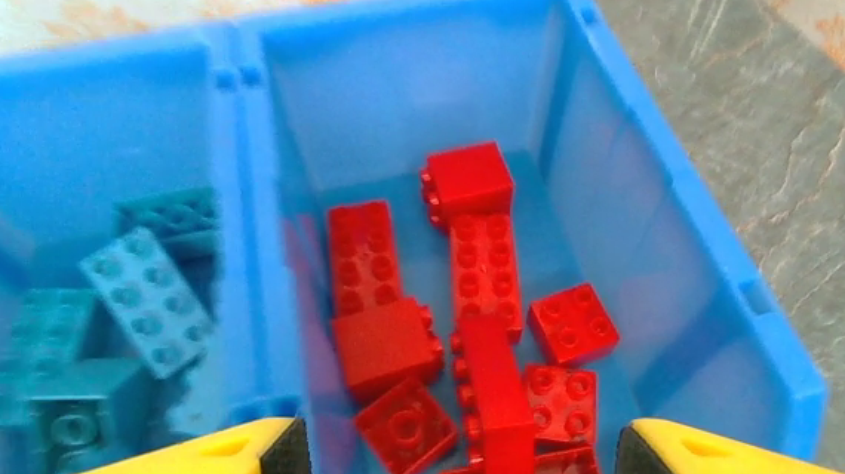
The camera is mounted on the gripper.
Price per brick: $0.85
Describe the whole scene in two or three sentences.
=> Two blue plastic bins sit side by side, seen from above. The right one holds scattered red toy bricks, and the left one holds teal or blue-green bricks. Two yellow and black gripper fingertips show at the bottom edge of the view.
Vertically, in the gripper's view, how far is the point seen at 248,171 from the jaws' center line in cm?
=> Approximately 0.3 centimeters up.
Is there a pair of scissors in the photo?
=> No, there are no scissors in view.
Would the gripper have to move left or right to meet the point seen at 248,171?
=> Left, judging by the image.
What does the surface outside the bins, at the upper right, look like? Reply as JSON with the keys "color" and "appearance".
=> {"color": "grey", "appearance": "stone-like with pale streaks"}
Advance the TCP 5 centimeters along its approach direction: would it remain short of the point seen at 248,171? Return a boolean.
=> True
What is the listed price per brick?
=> $0.85 per brick
